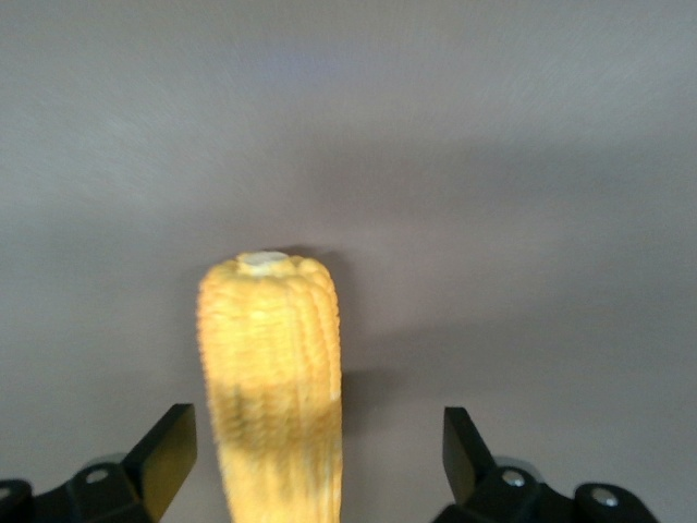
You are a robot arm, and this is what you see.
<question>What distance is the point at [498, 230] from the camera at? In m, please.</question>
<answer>The point at [498, 230] sits about 0.177 m away.</answer>
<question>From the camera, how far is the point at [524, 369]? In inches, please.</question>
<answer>7.7 in.</answer>
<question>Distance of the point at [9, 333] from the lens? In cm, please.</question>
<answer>About 18.3 cm.</answer>
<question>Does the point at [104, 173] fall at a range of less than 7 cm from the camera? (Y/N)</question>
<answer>N</answer>
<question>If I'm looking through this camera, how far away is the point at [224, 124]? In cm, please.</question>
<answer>Around 16.3 cm.</answer>
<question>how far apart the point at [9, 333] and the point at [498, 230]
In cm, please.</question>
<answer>Best guess: 21.7 cm.</answer>
